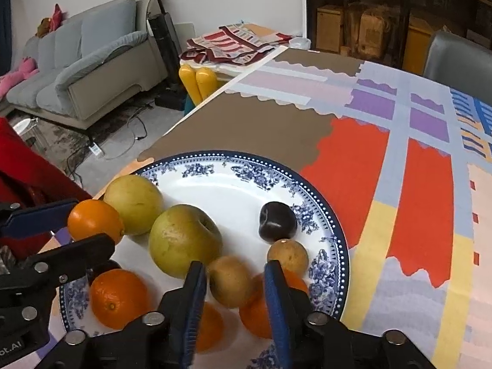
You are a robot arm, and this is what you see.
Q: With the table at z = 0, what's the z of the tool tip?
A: around 51 millimeters
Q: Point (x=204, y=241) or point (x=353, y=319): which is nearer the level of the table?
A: point (x=353, y=319)
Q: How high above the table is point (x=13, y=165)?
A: around 16 millimeters
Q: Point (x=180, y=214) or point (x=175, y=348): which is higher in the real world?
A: point (x=175, y=348)
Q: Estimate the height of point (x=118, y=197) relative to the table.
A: around 44 millimeters
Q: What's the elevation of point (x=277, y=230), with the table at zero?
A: around 21 millimeters
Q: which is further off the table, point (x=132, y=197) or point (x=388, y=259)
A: point (x=132, y=197)
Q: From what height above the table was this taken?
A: around 172 millimeters
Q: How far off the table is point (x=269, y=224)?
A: around 23 millimeters
